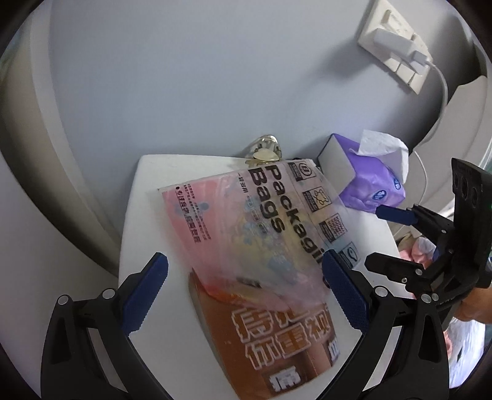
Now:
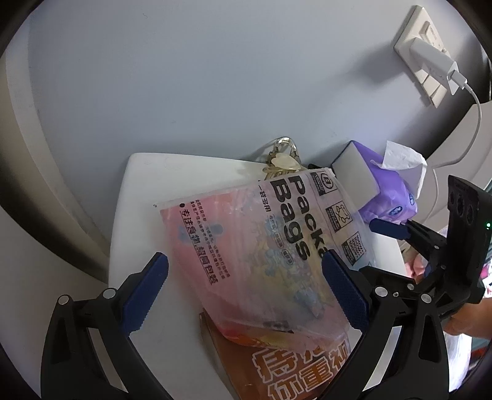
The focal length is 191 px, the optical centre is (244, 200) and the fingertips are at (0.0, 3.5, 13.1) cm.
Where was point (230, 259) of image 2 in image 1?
[213, 229]
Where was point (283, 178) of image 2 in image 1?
[260, 167]
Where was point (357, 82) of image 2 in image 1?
[327, 78]
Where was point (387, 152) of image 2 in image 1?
[363, 140]
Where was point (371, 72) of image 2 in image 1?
[339, 68]
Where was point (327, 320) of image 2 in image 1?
[301, 287]
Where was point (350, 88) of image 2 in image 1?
[321, 84]
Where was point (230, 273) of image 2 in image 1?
[213, 240]
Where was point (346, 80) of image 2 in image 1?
[316, 77]
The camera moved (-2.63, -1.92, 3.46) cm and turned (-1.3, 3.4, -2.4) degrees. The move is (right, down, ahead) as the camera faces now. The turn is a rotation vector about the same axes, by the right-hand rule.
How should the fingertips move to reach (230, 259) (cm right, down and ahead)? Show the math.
Same point in image 1: (213, 229)
Lens distortion: small
Without the rotation = (213, 229) rotated by (1.3, -3.4, 2.4) degrees = (200, 223)
Shift in y = 223 - 259 = -36 px
Pixels from centre = 223 - 200 = 23 px
Depth = (focal length × move down - pixels from centre × move ahead) / shift = (191 × (-1.92) - 23 × 3.46) / (-36) = (-366.72 - 79.58) / (-36) = -446.3 / (-36) = 12.4 cm
Right of the camera = (x - centre x) × depth / focal length = (230 - 244) × 12.4 / 191 = -0.9 cm
Down from the camera = (y - centre y) × depth / focal length = (259 - 200) × 12.4 / 191 = 3.8 cm
Offset = (right, down, depth) - fingertips = (-0.9, 3.8, 12.4) - (0.0, 3.5, 13.1) = (-0.9, 0.3, -0.7) cm
Is that point where the fingertips would close? yes
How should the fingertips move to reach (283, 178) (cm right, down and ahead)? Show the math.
Same point in image 1: (260, 167)
Lens distortion: small
Without the rotation = (260, 167) rotated by (1.3, -3.4, 2.4) degrees = (250, 163)
Shift in x = 250 - 283 = -33 px
Pixels from centre = 250 - 244 = 6 px
Depth = (focal length × move right - pixels from centre × move ahead) / shift = (191 × (-2.63) - 6 × 3.46) / (-33) = (-502.33 - 20.76) / (-33) = -523.09 / (-33) = 15.9 cm
Right of the camera = (x - centre x) × depth / focal length = (283 - 244) × 15.9 / 191 = 3.2 cm
Down from the camera = (y - centre y) × depth / focal length = (178 - 200) × 15.9 / 191 = -1.8 cm
Offset = (right, down, depth) - fingertips = (3.2, -1.8, 15.9) - (0.0, 3.5, 13.1) = (3.2, -5.3, 2.8) cm
Is that point where the fingertips would close? no
